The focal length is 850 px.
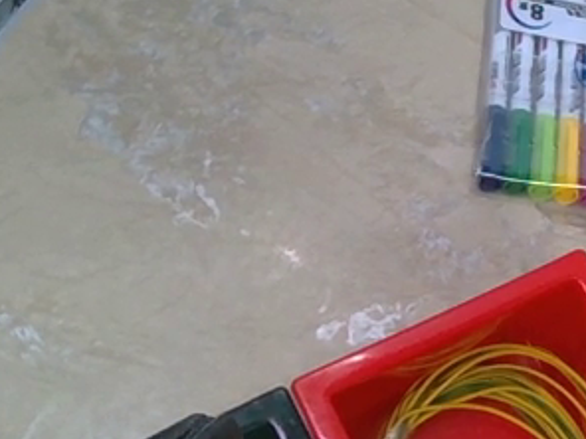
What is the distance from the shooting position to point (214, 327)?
0.376m

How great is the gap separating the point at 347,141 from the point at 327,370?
0.147 meters

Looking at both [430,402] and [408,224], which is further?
[408,224]

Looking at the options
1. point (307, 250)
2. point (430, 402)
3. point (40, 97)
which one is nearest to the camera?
point (430, 402)

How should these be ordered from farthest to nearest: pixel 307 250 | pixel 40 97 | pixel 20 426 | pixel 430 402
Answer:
pixel 40 97 > pixel 307 250 > pixel 20 426 > pixel 430 402

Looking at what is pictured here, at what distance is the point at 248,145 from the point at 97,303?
0.310 ft

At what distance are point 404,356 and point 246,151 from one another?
0.148m

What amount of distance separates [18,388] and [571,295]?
22.1 centimetres

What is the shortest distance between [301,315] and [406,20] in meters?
0.159

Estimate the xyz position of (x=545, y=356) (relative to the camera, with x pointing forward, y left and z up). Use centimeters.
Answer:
(33.1, -10.1, -5.5)

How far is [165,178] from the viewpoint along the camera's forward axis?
401 mm

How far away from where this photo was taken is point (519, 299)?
0.985ft

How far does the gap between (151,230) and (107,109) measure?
0.060 metres

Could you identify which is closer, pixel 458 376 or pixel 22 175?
pixel 458 376

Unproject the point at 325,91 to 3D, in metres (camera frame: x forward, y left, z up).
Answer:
(0.417, -0.017, 0.060)

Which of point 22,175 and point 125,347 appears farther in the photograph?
point 22,175

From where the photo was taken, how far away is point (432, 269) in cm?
38.5

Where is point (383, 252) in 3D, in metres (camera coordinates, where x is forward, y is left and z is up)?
(0.387, -0.041, -0.015)

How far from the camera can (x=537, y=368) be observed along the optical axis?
0.343 metres

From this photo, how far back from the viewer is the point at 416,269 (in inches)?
15.14

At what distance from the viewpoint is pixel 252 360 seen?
0.371 metres

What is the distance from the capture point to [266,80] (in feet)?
1.374

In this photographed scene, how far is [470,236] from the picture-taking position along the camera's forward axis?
391 millimetres
